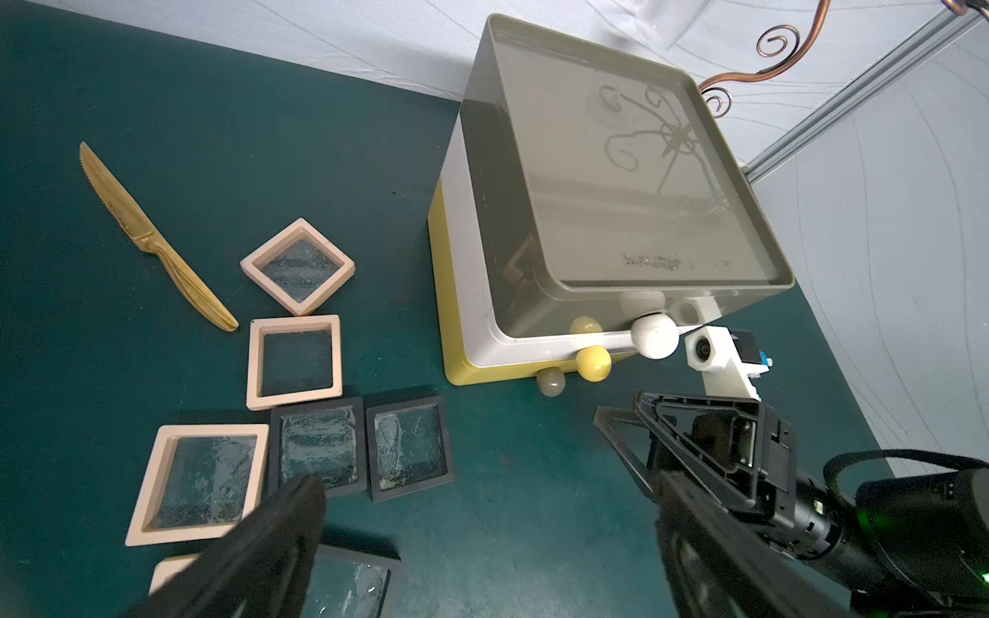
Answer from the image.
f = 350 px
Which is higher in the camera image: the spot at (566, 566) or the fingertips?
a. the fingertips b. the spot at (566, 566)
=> a
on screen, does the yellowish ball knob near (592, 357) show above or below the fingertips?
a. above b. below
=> a
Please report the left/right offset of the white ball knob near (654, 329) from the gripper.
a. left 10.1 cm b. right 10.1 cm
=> b
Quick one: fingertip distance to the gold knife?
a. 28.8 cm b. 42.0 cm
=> b
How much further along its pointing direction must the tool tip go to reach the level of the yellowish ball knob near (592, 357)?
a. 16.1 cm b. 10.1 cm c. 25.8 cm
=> a
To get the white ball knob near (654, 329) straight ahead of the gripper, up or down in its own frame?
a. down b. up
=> a
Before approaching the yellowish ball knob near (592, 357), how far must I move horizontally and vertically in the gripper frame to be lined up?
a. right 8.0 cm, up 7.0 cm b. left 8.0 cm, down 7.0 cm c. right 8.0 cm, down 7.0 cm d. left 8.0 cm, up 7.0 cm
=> c
